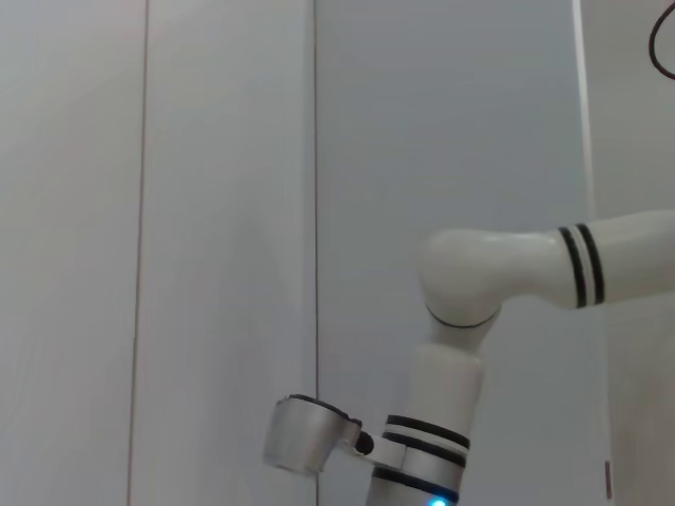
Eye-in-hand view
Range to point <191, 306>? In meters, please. 0.642
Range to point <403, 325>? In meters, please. 0.858
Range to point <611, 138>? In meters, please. 1.829
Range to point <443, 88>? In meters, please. 0.887
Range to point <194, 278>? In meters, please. 0.651
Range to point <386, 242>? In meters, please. 0.881
